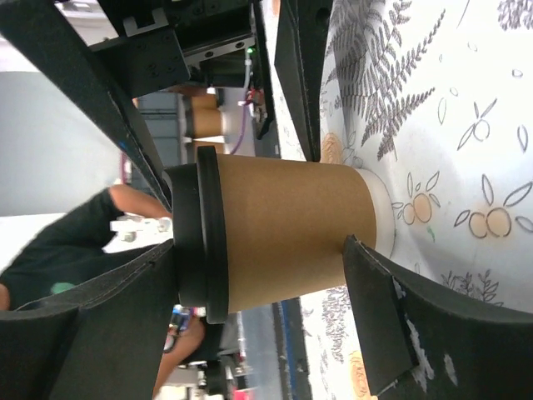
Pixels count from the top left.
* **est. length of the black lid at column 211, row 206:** 79 mm
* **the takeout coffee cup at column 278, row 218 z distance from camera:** 140 mm
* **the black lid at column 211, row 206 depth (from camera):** 132 mm
